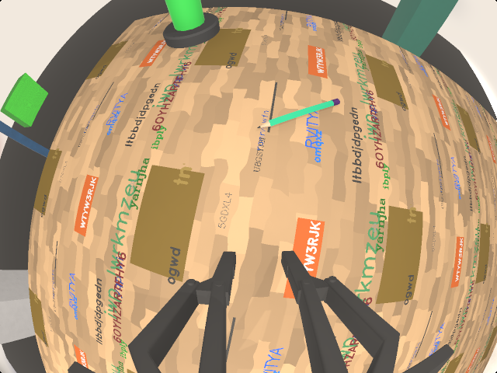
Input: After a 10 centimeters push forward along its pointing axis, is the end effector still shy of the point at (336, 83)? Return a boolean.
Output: false
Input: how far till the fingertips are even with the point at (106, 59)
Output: Something like 12.0 centimeters.
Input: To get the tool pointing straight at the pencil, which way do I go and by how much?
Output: 4.3 centimeters right and 12.2 centimeters up, then it's aligned.
